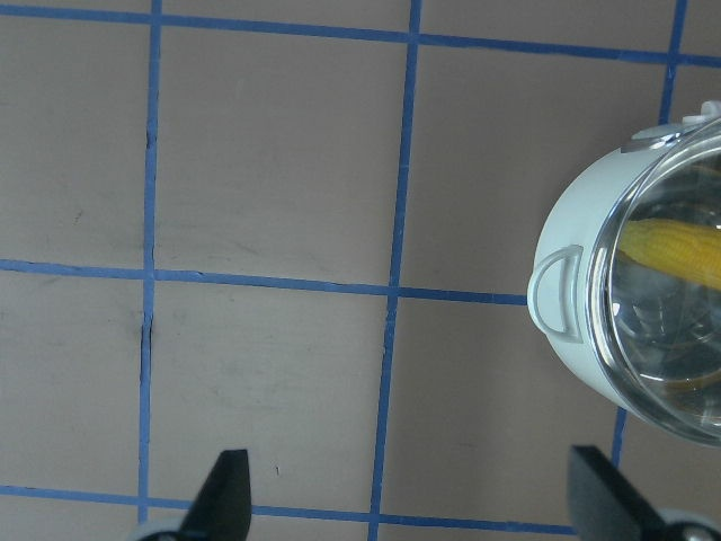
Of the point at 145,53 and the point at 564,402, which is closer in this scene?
the point at 145,53

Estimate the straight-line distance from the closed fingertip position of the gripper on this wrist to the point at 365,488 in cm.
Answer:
40.7

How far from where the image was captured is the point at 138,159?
19.50 inches

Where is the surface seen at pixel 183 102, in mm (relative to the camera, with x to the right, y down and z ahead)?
(-171, -157, 489)

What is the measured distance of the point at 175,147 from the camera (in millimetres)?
494

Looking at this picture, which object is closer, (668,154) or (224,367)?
(668,154)

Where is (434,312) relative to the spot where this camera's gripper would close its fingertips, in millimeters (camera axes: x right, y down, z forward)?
(56, -16, 350)

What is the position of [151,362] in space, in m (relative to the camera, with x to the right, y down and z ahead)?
(-0.213, 0.092, 0.519)

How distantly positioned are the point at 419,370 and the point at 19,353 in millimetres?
399

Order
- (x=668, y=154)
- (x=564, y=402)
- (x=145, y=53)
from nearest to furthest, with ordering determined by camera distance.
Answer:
(x=668, y=154) → (x=145, y=53) → (x=564, y=402)

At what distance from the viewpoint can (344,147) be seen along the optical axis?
0.493 metres

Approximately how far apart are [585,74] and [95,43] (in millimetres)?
456

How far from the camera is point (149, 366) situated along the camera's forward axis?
0.519m

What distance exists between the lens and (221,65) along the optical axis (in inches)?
19.08

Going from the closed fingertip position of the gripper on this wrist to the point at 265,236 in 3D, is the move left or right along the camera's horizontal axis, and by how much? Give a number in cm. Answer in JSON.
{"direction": "left", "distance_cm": 10.8}

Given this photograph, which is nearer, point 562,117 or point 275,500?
point 562,117

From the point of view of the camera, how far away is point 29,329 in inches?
20.29

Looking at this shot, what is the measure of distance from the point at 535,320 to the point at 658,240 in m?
0.125

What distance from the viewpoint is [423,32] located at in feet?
1.575

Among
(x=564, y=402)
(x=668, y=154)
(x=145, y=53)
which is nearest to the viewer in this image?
(x=668, y=154)

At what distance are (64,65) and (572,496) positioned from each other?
1.783 feet

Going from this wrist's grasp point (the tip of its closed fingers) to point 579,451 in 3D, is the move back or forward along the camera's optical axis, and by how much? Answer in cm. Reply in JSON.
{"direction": "back", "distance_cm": 2.1}

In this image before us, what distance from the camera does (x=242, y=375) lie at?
1.704ft

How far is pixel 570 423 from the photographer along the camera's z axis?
523 mm

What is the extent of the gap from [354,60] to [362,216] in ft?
0.475

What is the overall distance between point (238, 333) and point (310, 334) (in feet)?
0.234

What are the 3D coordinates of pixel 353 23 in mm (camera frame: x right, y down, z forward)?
(-11, -227, 479)
